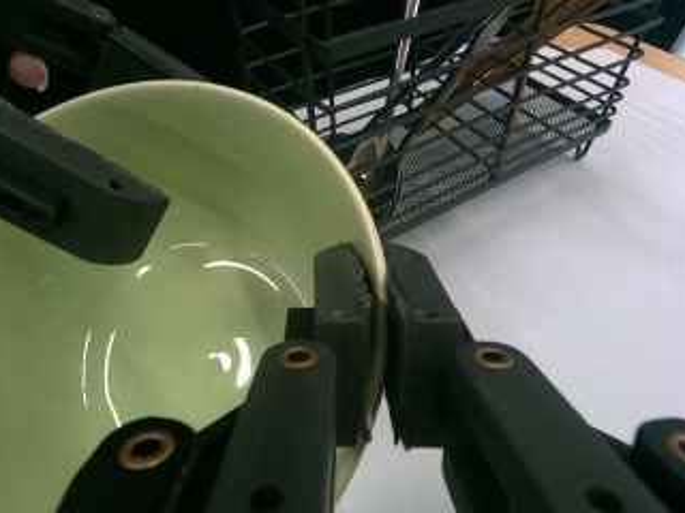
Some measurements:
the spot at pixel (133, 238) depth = 8.7 centimetres.
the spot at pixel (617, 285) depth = 24.5 centimetres.
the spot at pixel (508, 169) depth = 26.2 centimetres.
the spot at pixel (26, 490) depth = 11.2 centimetres.
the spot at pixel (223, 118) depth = 11.5 centimetres.
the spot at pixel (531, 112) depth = 32.3 centimetres.
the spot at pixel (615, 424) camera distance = 19.6 centimetres.
